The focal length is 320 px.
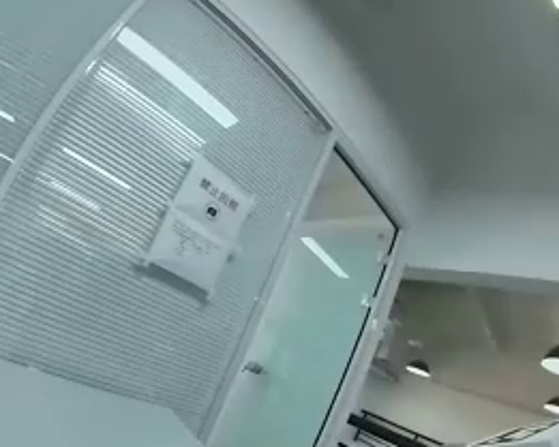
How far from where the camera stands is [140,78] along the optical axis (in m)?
1.256

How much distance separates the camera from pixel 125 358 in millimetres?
1053

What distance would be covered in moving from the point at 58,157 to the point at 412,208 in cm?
234.1

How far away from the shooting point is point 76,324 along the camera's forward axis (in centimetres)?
96.4

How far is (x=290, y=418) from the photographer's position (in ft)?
5.986

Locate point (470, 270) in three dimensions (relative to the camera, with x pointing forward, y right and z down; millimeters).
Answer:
(2000, 1258, 244)

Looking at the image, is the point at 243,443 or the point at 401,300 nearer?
the point at 243,443

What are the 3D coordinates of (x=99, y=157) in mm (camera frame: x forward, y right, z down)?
(1117, -634, -271)

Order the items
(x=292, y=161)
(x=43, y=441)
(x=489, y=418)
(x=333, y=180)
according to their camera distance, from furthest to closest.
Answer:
(x=489, y=418) > (x=333, y=180) > (x=292, y=161) > (x=43, y=441)

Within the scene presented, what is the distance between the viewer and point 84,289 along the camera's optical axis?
100.8 centimetres

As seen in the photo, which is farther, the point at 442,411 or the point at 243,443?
the point at 442,411

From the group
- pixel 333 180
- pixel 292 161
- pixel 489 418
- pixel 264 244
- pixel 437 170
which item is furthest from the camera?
pixel 489 418

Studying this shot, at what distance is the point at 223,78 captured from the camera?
151.4 centimetres

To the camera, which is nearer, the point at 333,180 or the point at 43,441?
the point at 43,441

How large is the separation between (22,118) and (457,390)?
6.886 metres

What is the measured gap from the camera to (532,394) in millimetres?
4421

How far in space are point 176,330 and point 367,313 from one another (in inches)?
55.87

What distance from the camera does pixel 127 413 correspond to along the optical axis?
82.1 cm

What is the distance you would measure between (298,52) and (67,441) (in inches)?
81.41

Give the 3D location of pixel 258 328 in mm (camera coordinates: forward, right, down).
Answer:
(1458, -99, 486)

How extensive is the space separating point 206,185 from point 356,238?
3.840 ft

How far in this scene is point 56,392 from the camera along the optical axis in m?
0.717

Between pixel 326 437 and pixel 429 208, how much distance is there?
1.973 m
